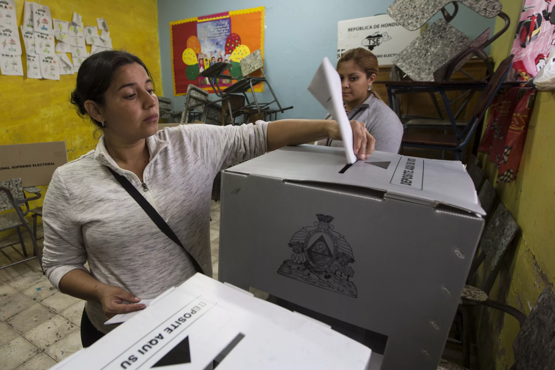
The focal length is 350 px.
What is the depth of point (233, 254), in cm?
62.0
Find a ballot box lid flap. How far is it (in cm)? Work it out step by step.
Pixel: (371, 173)
Edge pixels: (227, 169), (475, 191)
Span in the image = √((475 − 227)² + (191 − 169)²) = 249 px
Actual span ≈ 42.5 cm
Distance = focal length × actual span ÷ span in the image = 350 × 42.5 ÷ 249 = 59.7 cm
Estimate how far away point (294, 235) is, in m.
0.56
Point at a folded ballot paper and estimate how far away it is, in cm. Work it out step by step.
Pixel: (333, 102)
Edge pixels: (322, 60), (354, 162)
Span in the image = √((354 − 322)² + (162 − 60)²) = 107 px
Actual span ≈ 19.1 cm
Distance = focal length × actual span ÷ span in the image = 350 × 19.1 ÷ 107 = 62.5 cm
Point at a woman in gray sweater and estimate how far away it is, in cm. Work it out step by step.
Pixel: (158, 179)
Edge pixels: (56, 286), (258, 121)
Span in the image = √((258 − 56)² + (286 − 121)²) = 261 px
Actual span ≈ 63.2 cm
Distance = focal length × actual span ÷ span in the image = 350 × 63.2 ÷ 261 = 84.8 cm
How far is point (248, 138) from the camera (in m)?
0.99
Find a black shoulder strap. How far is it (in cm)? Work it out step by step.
Pixel: (152, 214)
Edge pixels: (107, 166), (203, 273)
Span in the image = √((203 − 107)² + (273 − 166)²) = 144 px
Actual span ≈ 34.0 cm
Distance = focal length × actual span ÷ span in the image = 350 × 34.0 ÷ 144 = 82.6 cm
